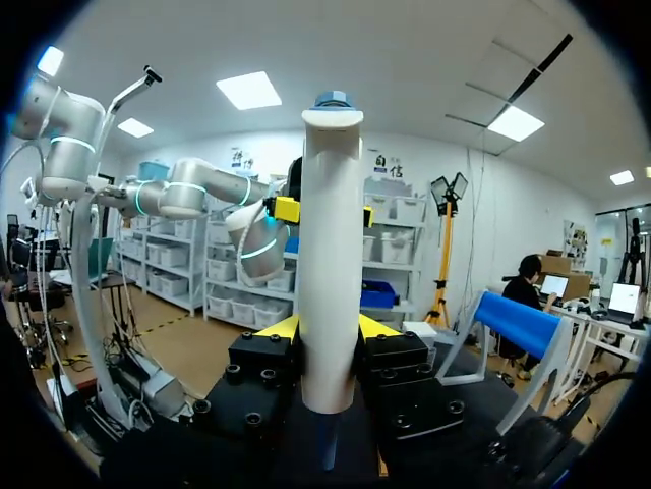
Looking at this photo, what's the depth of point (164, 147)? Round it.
around 3.0 meters
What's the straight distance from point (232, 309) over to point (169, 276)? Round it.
around 1.3 meters
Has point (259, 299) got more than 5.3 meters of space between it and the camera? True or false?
false
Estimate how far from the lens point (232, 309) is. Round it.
around 2.1 meters
